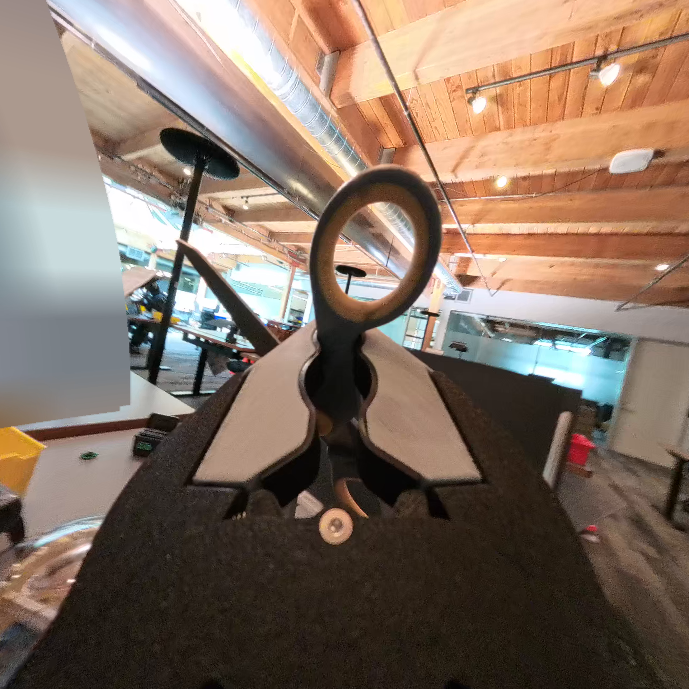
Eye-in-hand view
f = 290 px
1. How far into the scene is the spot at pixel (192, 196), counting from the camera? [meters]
1.626
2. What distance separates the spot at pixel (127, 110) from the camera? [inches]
155.9
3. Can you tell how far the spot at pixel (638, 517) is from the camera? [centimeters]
281.0
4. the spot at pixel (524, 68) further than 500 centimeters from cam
No.
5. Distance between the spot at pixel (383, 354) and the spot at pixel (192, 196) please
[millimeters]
1940
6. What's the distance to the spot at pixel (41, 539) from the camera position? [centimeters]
27.0
